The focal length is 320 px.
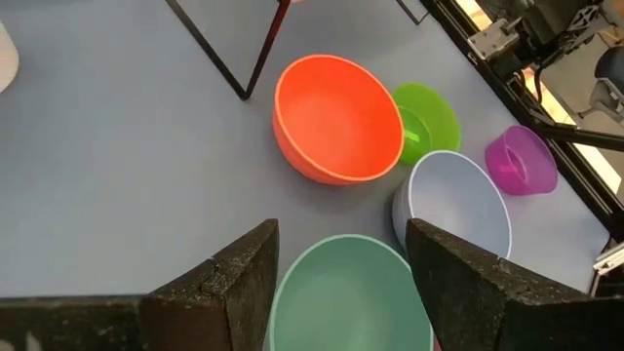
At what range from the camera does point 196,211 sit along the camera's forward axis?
306mm

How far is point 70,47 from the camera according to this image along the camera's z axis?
31.3cm

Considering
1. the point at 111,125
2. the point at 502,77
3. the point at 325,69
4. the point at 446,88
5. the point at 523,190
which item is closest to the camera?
the point at 111,125

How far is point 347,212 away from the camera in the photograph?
0.38 meters

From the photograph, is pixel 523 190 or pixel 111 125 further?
pixel 523 190

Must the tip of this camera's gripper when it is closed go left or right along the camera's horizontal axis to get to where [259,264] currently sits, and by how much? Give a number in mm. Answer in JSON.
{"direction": "left", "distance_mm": 24}

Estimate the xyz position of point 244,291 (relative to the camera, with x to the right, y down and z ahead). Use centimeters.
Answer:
(-1.5, 2.4, 6.8)

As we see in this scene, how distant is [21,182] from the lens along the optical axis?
10.13 inches

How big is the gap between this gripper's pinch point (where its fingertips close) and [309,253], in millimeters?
160

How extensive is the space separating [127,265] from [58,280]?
47mm

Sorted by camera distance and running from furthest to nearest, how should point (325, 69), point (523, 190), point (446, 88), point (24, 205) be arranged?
point (446, 88), point (523, 190), point (325, 69), point (24, 205)

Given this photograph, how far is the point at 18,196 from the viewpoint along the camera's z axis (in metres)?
0.25

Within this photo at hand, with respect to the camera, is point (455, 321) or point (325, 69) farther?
point (325, 69)

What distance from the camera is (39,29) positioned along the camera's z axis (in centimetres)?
30.7

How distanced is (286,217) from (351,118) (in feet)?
0.49

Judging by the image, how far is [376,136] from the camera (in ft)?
1.23

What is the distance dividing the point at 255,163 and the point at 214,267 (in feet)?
0.94

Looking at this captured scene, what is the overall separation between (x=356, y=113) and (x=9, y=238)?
347 millimetres

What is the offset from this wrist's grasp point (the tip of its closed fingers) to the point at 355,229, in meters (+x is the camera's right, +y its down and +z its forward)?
(0.037, 0.041, 0.261)

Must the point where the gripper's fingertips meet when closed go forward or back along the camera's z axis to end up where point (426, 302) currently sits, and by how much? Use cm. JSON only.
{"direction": "back", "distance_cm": 1.8}

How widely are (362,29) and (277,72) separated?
194 millimetres

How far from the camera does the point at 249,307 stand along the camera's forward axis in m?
0.07

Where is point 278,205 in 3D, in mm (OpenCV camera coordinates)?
(-40, 29, 343)

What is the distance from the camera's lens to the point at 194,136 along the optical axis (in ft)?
1.09

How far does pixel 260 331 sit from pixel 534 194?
60.2 centimetres

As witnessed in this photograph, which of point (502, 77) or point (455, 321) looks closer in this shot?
point (455, 321)

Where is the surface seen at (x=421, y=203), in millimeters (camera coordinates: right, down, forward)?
(143, 33, 423)
